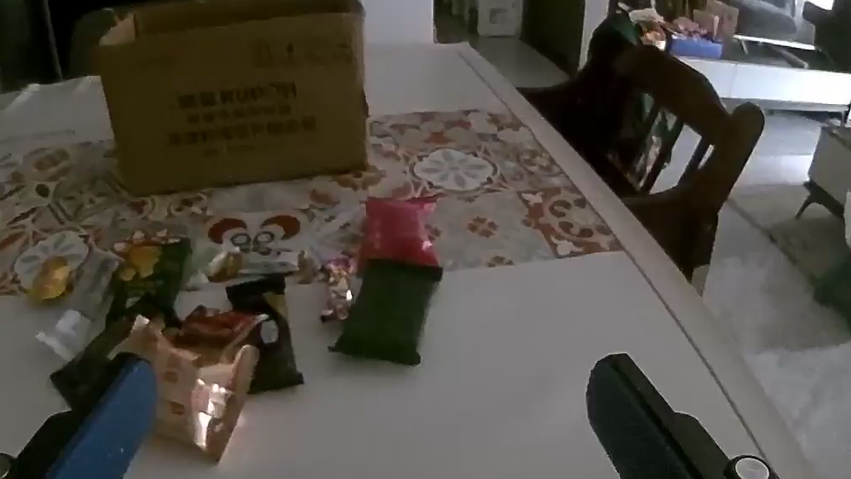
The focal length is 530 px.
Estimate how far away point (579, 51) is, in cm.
273.6
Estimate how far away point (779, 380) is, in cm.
104.2
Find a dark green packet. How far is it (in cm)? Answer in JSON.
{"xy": [386, 322], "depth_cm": 30.6}
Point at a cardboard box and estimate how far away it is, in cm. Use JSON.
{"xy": [234, 88], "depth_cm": 41.8}
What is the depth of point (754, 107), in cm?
44.8
